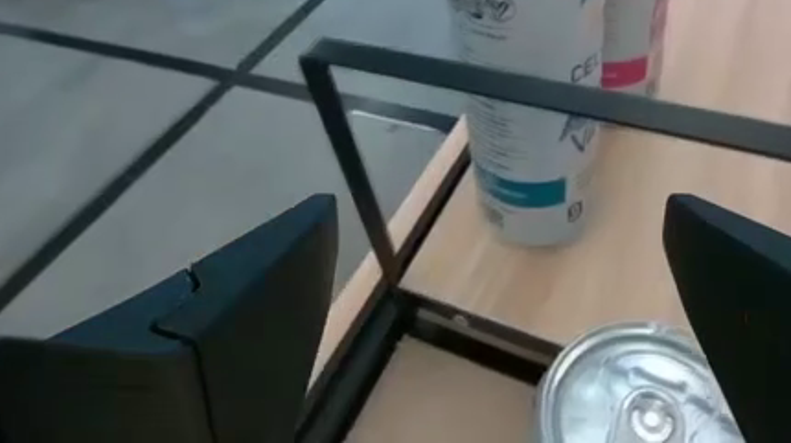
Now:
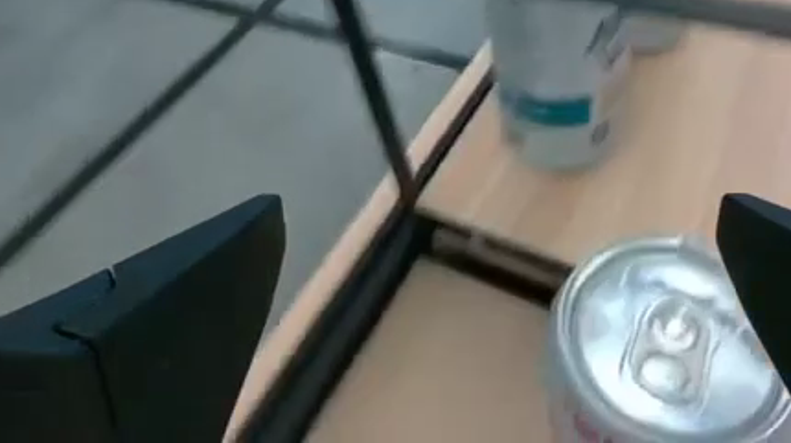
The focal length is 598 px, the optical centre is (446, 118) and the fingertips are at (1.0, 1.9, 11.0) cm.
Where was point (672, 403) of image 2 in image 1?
out of view
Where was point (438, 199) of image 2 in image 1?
[419, 281]
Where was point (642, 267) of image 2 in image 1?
[621, 356]
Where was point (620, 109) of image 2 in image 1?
[594, 186]
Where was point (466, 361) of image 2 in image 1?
out of view
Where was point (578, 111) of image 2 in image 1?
[553, 193]
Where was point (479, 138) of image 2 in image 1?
[459, 215]
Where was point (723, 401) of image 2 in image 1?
out of view
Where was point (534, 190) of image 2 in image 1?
[515, 265]
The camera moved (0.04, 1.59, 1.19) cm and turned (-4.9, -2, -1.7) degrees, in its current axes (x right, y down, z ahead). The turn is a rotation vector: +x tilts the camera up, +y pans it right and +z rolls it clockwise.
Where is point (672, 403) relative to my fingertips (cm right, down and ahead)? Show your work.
Match in image 1: out of view, so can't triangulate
Depth by eye ≈ 14.7 cm
Right of the camera = (x − centre x) × depth ÷ focal length = (672 − 446) × 14.7 ÷ 598 = 5.6 cm
Down from the camera = (y − centre y) × depth ÷ focal length = (403 − 118) × 14.7 ÷ 598 = 7.0 cm
Offset = (right, down, depth) − fingertips = (5.6, 7.0, 14.7) − (1.0, 1.9, 11.0) = (4.6, 5.1, 3.7) cm
Would closing now pinch that exact spot? no
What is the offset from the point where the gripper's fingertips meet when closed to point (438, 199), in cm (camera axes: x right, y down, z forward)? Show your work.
Match in image 1: (419, 281)
Lens distortion: small
With the camera's turn undone = (419, 281) rotated by (4.9, 2, 1.7) degrees = (436, 226)
Shift in y = 226 − 199 = 27 px
Pixels from centre = 226 − 118 = 108 px
Depth = (focal length × move down − pixels from centre × move ahead) ÷ shift = (598 × 1.59 − 108 × 1.19) ÷ 27 = (950.82 − 128.52) ÷ 27 = 822.3 ÷ 27 = 30.5 cm
Right of the camera = (x − centre x) × depth ÷ focal length = (438 − 446) × 30.5 ÷ 598 = -0.4 cm
Down from the camera = (y − centre y) × depth ÷ focal length = (199 − 118) × 30.5 ÷ 598 = 4.1 cm
Offset = (right, down, depth) − fingertips = (-0.4, 4.1, 30.5) − (1.0, 1.9, 11.0) = (-1.4, 2.2, 19.5) cm
Would closing now pinch that exact spot? no
